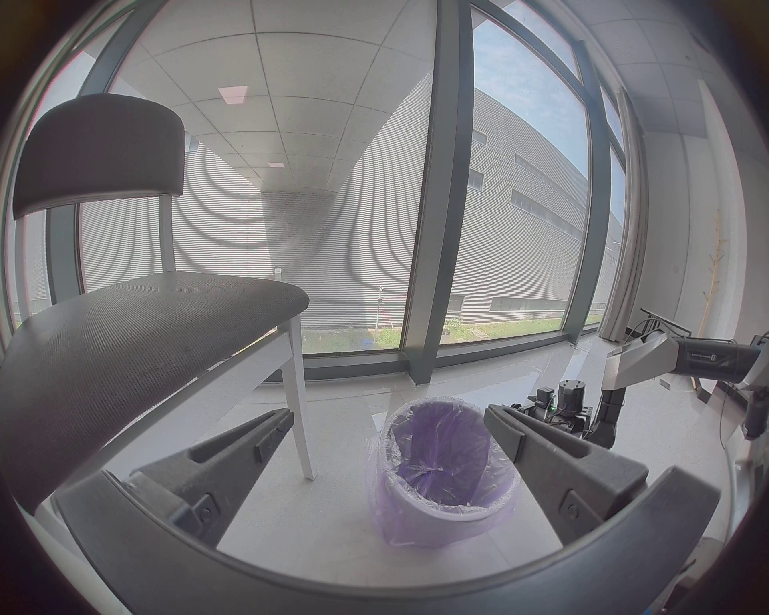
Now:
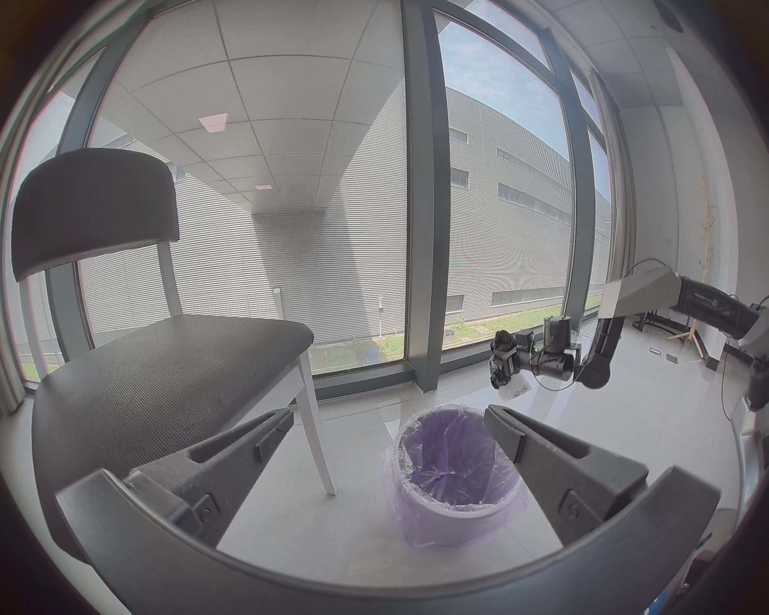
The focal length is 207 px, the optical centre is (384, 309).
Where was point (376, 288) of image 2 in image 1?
[378, 279]
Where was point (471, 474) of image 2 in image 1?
[459, 473]
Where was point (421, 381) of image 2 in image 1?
[415, 373]
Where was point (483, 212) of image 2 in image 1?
[493, 215]
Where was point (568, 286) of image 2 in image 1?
[571, 301]
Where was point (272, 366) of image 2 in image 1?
[260, 324]
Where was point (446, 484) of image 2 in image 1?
[432, 481]
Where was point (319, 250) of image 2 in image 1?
[325, 233]
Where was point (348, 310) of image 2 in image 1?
[348, 297]
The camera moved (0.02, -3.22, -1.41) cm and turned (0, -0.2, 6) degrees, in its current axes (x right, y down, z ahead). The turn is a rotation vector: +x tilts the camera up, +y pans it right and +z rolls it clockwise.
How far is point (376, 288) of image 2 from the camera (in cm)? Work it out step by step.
Same point in image 1: (378, 279)
Lens distortion: small
With the camera's turn undone = (378, 279) rotated by (0, 0.2, -6) degrees = (376, 280)
Parallax in y = 280 - 288 = -8 px, too small to triangulate
Depth by eye ≈ 77.7 cm
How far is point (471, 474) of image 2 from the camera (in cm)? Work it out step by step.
Same point in image 1: (459, 473)
Lens distortion: too large to triangulate
Depth by eye ≈ 32.6 cm
